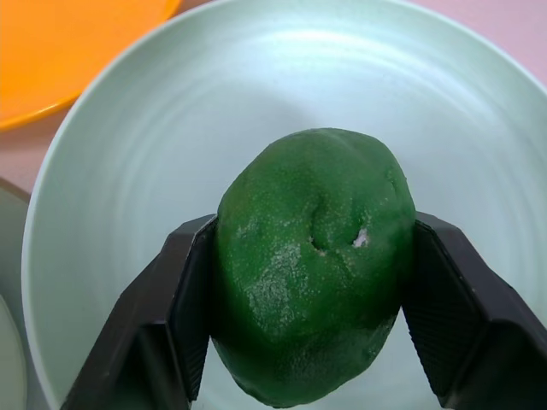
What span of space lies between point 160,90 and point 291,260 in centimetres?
10.3

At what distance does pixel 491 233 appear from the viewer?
140 mm

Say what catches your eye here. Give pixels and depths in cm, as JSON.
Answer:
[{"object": "dark-green fruit", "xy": [312, 266], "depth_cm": 6.7}]

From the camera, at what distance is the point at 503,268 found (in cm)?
13.4

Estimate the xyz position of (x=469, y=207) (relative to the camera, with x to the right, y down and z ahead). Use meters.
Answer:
(0.085, 0.001, 0.143)

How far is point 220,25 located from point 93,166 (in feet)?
0.267

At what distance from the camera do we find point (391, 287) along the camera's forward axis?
0.248ft

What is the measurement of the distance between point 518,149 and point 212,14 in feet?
0.477

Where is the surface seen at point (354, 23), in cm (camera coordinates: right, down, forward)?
(4.0, -8.6, 15.9)

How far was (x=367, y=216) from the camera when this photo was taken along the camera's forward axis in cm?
7.2

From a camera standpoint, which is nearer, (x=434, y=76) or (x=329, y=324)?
(x=329, y=324)

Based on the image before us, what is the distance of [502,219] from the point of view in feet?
0.463

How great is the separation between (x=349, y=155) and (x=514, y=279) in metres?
0.102

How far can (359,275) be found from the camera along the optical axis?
0.227 feet

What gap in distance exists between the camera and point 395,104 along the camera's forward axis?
0.504ft

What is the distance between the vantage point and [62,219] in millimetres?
115

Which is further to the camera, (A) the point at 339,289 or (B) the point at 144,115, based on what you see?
(B) the point at 144,115

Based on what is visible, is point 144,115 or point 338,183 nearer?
point 338,183
